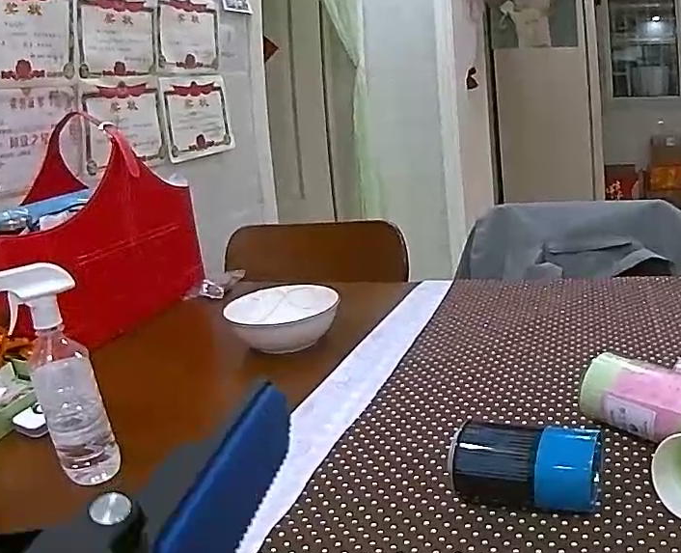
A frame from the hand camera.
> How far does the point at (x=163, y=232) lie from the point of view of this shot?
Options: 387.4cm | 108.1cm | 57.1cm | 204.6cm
108.1cm
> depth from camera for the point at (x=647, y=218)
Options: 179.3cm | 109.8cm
109.8cm
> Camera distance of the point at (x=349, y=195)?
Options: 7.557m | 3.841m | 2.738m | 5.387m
2.738m
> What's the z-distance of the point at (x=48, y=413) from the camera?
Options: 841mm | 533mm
533mm
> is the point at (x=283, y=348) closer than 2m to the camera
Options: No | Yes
Yes
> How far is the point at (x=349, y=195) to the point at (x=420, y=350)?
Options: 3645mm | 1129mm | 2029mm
2029mm
